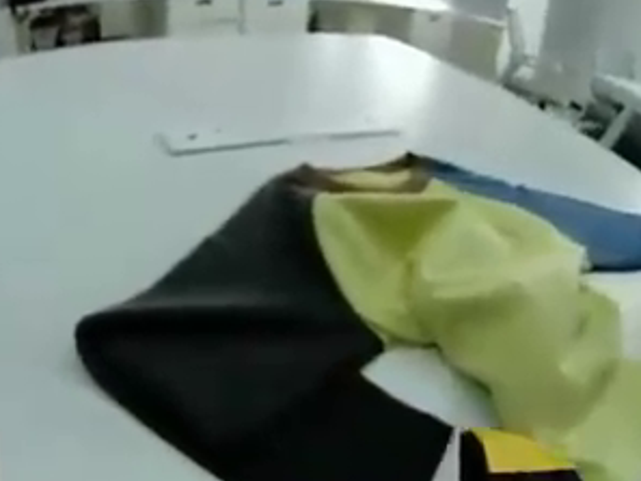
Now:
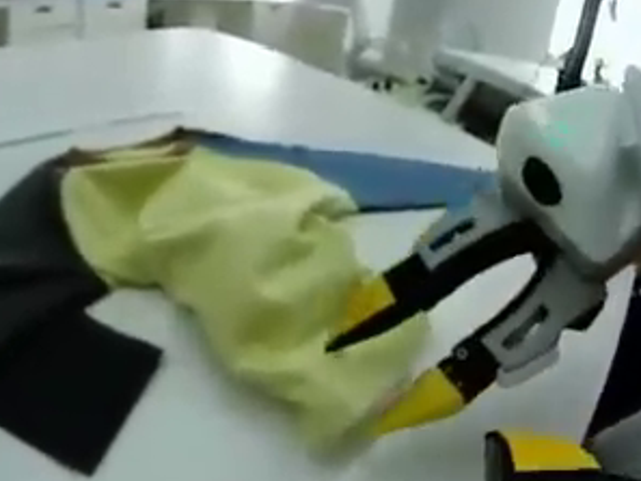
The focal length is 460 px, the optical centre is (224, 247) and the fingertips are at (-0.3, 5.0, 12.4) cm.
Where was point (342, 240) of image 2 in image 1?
[610, 309]
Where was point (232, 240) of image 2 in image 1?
[536, 309]
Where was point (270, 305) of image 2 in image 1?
[573, 388]
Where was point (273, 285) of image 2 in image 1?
[569, 363]
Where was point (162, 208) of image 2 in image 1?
[443, 257]
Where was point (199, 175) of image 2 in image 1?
[468, 220]
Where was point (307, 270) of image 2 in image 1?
[591, 345]
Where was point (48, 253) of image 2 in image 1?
[305, 296]
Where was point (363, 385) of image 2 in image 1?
out of view
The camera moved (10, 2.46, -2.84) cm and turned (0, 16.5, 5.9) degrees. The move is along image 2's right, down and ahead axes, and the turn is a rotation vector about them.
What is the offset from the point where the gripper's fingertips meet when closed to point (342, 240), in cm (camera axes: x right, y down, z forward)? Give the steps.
Match in image 1: (610, 309)
Lens distortion: too large to triangulate
Estimated depth ≈ 28.9 cm
Right of the camera ≈ 7.6 cm
Down from the camera ≈ -0.4 cm
From the fingertips = (right, down, depth) − fingertips = (7.6, -0.4, 28.9) − (-0.3, 5.0, 12.4) = (7.9, -5.4, 16.5) cm
Between the fingers? no
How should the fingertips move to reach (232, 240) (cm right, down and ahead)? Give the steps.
Match in image 1: (536, 309)
Lens distortion: too large to triangulate
Estimated depth ≈ 26.9 cm
Right of the camera = (x − centre x) × depth / focal length = (232 − 224) × 26.9 / 460 = 0.5 cm
Down from the camera = (y − centre y) × depth / focal length = (240 − 247) × 26.9 / 460 = -0.4 cm
From the fingertips = (right, down, depth) − fingertips = (0.5, -0.4, 26.9) − (-0.3, 5.0, 12.4) = (0.8, -5.4, 14.5) cm
Between the fingers? no
